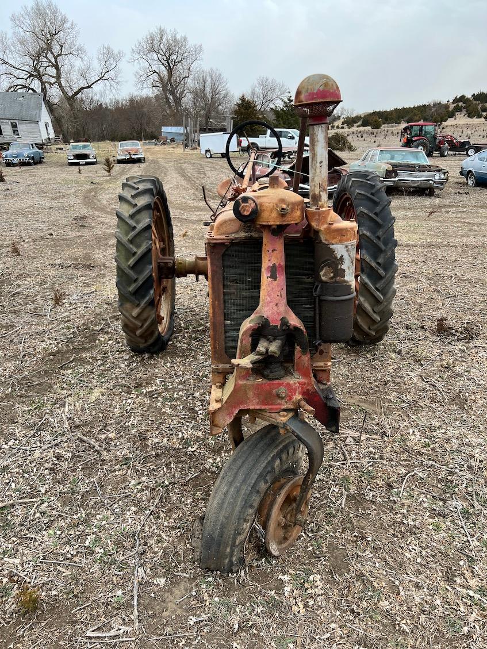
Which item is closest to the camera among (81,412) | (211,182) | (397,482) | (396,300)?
(397,482)

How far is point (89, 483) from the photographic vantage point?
277 centimetres

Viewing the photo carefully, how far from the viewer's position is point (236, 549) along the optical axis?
209cm

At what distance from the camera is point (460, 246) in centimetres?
780

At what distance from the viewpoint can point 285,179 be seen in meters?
4.59

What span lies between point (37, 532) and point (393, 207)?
11.5 meters

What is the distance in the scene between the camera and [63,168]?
77.0 feet

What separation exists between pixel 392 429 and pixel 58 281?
4.63 meters

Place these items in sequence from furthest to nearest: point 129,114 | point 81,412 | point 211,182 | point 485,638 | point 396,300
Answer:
point 129,114
point 211,182
point 396,300
point 81,412
point 485,638

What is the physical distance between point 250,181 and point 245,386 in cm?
222

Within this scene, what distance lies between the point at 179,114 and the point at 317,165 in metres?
62.4

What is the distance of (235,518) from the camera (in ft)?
6.64

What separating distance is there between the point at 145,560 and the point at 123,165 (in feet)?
82.7

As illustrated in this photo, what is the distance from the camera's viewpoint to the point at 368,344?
166 inches

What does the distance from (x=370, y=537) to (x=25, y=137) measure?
49171 millimetres

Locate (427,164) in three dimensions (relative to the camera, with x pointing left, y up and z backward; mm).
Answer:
(-5187, 4506, -13352)

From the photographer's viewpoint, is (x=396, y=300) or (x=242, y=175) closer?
(x=242, y=175)

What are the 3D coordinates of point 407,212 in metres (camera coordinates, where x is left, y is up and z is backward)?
(-3.92, 2.66, -11.28)

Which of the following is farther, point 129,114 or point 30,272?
point 129,114

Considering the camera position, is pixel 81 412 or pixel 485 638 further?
pixel 81 412

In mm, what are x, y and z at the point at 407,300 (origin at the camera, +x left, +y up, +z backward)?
(-1858, 273, -5352)

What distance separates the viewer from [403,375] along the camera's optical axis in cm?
382

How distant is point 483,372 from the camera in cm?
383
